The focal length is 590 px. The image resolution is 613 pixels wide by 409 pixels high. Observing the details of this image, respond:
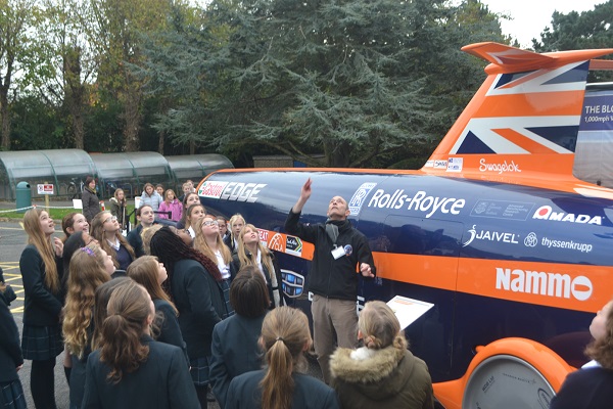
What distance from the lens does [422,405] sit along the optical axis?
2.91 m

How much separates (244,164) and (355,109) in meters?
17.6

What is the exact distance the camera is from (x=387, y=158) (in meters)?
29.1

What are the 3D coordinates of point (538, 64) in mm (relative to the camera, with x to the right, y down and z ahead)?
(2079, -1247, 5297)

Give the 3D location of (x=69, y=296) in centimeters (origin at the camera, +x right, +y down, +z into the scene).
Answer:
(-157, 61, 392)

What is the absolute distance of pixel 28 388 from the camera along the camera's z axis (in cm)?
648

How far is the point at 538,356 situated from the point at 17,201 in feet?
78.9

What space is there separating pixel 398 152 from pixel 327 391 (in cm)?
2358

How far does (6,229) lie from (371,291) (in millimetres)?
17262

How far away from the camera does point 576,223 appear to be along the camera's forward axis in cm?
409

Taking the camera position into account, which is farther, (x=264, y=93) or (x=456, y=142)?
(x=264, y=93)

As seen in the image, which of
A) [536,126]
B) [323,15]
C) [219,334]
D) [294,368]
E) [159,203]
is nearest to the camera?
[294,368]

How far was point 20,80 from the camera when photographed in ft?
110

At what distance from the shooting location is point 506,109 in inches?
222

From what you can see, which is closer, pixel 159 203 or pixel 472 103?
pixel 472 103

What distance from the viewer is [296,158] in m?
25.7

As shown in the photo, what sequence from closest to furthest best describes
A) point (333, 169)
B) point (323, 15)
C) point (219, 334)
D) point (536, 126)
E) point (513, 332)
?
1. point (219, 334)
2. point (513, 332)
3. point (536, 126)
4. point (333, 169)
5. point (323, 15)

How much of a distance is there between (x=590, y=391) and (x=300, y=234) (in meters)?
3.78

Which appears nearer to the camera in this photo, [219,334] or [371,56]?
[219,334]

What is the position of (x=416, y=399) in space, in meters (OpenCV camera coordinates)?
(0.53, 0.94, 2.87)

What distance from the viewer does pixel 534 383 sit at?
154 inches

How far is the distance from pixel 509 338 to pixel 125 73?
106 ft

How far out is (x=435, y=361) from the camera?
484cm
